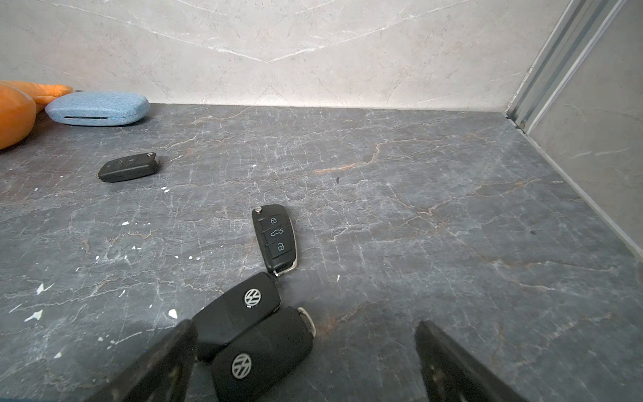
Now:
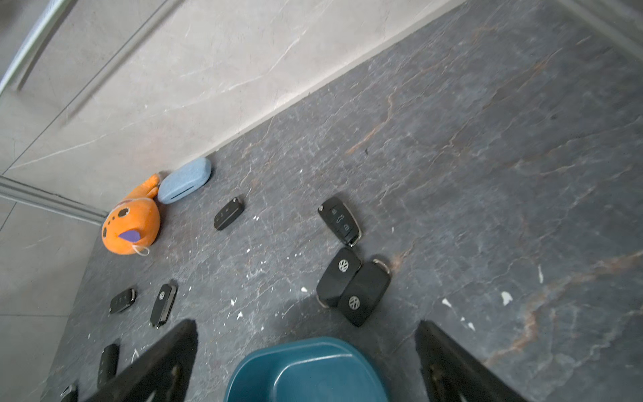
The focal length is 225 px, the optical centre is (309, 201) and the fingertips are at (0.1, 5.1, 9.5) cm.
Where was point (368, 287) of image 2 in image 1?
[274, 347]
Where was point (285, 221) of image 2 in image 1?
[202, 209]
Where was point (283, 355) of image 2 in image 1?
out of view
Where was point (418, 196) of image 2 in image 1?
[381, 251]
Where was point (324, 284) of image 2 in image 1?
[208, 316]
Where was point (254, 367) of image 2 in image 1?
out of view
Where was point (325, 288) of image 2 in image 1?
[207, 322]
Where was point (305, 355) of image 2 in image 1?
out of view
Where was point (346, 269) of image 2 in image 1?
[254, 304]
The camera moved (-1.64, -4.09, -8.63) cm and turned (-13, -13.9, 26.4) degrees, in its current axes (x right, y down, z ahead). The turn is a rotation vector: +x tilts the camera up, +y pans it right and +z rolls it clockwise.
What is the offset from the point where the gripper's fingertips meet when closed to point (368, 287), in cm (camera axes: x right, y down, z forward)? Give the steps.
In image 1: (274, 347)
Lens distortion: small, but non-square pixels can throw off triangulation
Depth ~ 24.9 cm
Right of the camera ~ 6.5 cm
Down from the camera ~ 8.9 cm
From the fingertips = (right, down, depth) - fingertips = (6.5, 8.9, 24.9) - (0.1, 5.1, 9.5) = (6.4, 3.8, 15.4) cm
Between the fingers? no
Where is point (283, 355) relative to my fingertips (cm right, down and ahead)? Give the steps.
In image 1: out of view, so can't triangulate
Depth ~ 25.6 cm
Right of the camera ~ -2.9 cm
Down from the camera ~ 16.3 cm
From the fingertips = (right, down, depth) - fingertips = (-2.9, 16.3, 25.6) - (0.1, 5.1, 9.5) = (-3.0, 11.2, 16.1) cm
Between the fingers? no
